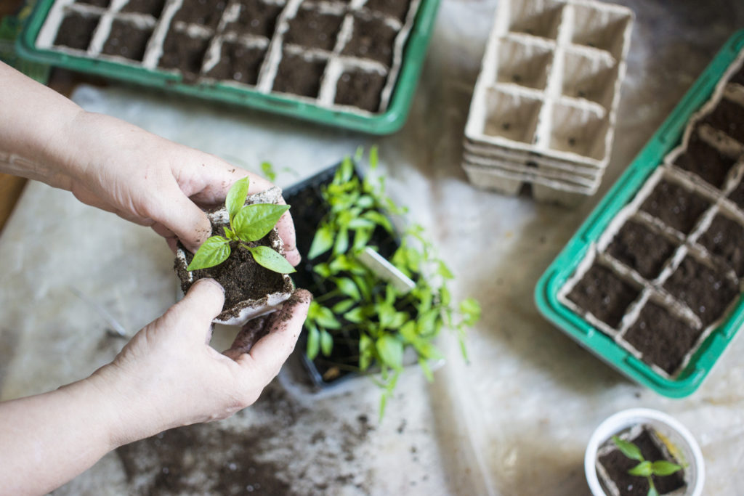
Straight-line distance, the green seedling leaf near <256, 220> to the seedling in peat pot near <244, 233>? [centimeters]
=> approximately 1.3cm
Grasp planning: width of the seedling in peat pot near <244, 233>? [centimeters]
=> approximately 5.9cm
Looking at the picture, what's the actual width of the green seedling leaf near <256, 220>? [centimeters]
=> approximately 1.8cm
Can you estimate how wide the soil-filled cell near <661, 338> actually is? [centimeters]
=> approximately 4.3cm
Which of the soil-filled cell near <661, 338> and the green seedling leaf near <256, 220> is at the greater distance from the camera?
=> the soil-filled cell
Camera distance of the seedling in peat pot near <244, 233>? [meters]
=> approximately 0.423m
